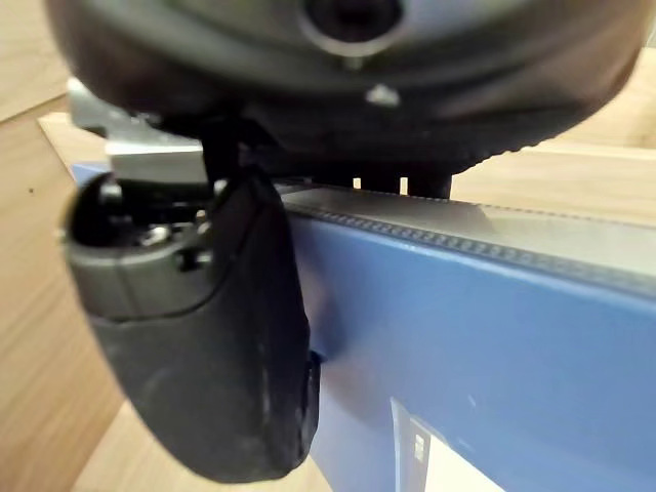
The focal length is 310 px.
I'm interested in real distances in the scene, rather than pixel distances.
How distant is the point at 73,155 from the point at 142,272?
0.41 m

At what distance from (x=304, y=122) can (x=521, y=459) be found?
82 millimetres

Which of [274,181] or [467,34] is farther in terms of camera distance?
[274,181]

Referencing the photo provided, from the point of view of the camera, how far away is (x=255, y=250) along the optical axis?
61 millimetres

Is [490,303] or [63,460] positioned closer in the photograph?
[490,303]

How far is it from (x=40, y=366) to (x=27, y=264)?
0.361ft

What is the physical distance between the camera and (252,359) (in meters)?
0.06

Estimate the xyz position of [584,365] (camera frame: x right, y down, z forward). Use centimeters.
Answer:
(3.9, 1.8, 4.8)

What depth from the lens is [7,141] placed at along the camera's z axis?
0.947ft

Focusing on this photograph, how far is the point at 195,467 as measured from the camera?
0.227 feet

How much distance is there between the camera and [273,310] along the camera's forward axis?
0.07 meters

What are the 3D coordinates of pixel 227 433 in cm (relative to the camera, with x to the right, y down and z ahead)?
(-2.2, 3.7, 6.3)

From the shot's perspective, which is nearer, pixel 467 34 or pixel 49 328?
pixel 467 34

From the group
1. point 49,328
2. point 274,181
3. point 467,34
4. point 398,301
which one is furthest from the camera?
point 49,328

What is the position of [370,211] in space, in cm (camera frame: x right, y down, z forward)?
(0.8, -0.9, 7.1)

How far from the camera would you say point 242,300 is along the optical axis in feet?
0.19

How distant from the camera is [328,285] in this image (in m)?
0.08

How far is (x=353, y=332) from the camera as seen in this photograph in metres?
0.08

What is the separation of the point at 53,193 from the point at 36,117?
78 millimetres

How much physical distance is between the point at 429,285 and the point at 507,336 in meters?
0.02

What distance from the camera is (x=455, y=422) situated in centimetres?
7.2

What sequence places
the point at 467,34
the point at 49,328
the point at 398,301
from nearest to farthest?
the point at 467,34, the point at 398,301, the point at 49,328
